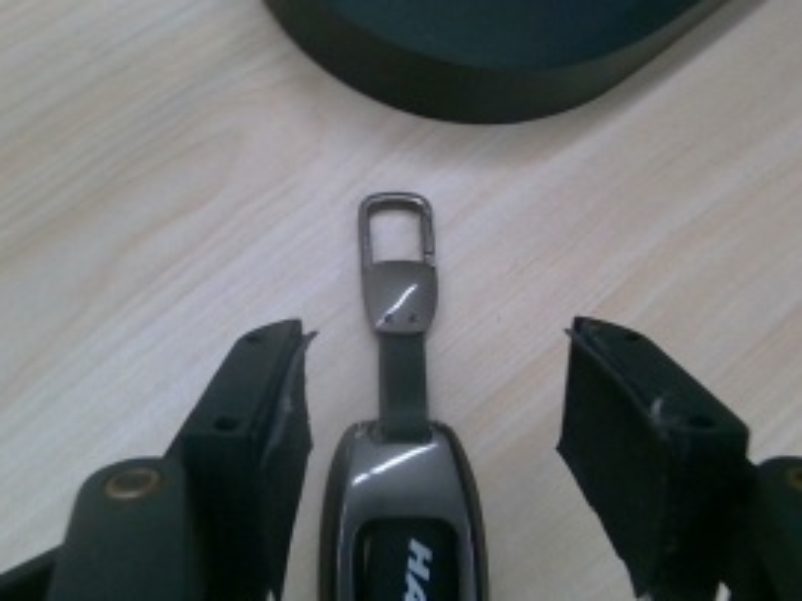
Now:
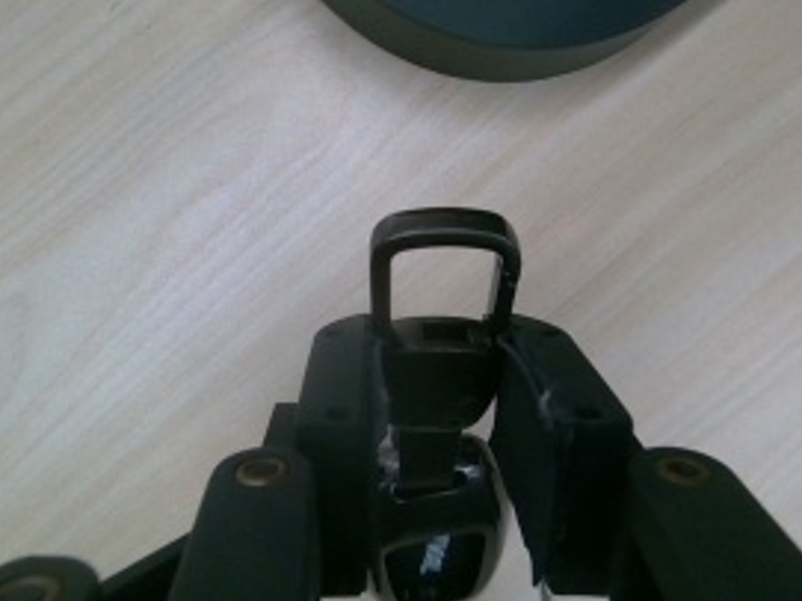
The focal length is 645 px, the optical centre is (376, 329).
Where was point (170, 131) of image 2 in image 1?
[137, 161]
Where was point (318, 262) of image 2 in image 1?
[284, 294]
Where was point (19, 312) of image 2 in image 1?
out of view
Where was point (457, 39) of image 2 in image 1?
[428, 62]
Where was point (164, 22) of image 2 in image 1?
[142, 63]
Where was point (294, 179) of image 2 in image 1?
[263, 210]
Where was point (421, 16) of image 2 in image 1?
[393, 39]
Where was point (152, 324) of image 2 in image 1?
[95, 356]
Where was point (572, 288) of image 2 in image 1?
[563, 329]
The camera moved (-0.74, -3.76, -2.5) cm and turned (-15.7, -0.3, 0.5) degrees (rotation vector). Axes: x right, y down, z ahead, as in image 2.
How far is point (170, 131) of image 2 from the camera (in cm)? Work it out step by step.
In image 1: (137, 161)
Lens distortion: small
With the camera's turn undone = (137, 161) rotated by (15.7, 0.3, -0.5) degrees = (110, -45)
Parallax in y = -45 - 131 = -176 px
Pixels from centre = -45 - 329 = -374 px
Depth = (focal length * move down - pixels from centre * move ahead) / parallax = (645 * (-3.76) - (-374) * (-2.5)) / (-176) = (-2425.2 - 935) / (-176) = -3360.2 / (-176) = 19.1 cm
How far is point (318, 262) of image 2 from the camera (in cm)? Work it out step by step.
In image 1: (284, 294)
Lens distortion: small
With the camera's turn undone = (284, 294) rotated by (15.7, 0.3, -0.5) degrees = (281, 110)
Parallax in y = 110 - 262 = -152 px
Pixels from centre = 110 - 329 = -219 px
Depth = (focal length * move down - pixels from centre * move ahead) / parallax = (645 * (-3.76) - (-219) * (-2.5)) / (-152) = (-2425.2 - 547.5) / (-152) = -2972.7 / (-152) = 19.6 cm
